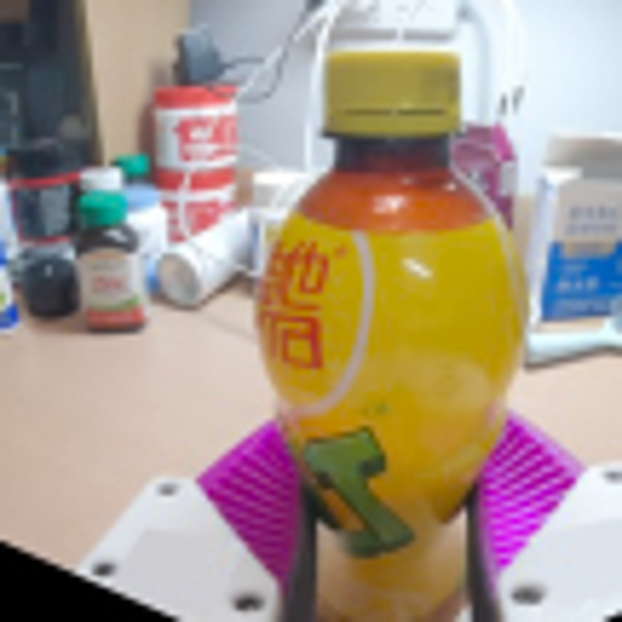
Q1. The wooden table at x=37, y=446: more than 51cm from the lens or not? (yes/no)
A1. no

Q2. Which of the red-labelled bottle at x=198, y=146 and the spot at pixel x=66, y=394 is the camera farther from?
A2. the red-labelled bottle at x=198, y=146

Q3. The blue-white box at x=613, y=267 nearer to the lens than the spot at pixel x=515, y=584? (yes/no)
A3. no

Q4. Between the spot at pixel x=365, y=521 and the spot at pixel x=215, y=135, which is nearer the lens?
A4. the spot at pixel x=365, y=521

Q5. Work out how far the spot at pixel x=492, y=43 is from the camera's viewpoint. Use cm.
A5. approx. 54.4cm

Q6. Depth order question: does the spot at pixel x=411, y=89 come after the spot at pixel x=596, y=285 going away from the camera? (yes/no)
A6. no

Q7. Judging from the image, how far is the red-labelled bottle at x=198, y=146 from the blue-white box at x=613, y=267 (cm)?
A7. approx. 43.5cm

